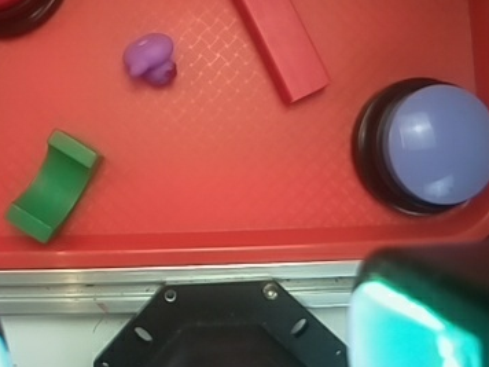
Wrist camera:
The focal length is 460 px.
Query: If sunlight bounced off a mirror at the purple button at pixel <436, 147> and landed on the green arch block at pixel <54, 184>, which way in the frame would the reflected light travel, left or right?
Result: left
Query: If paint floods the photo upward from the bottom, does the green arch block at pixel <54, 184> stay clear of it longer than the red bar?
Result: no
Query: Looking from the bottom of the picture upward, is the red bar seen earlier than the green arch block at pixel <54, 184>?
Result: no
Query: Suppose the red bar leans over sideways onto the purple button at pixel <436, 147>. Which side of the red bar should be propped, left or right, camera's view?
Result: right
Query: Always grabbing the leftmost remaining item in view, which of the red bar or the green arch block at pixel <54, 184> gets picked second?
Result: the red bar
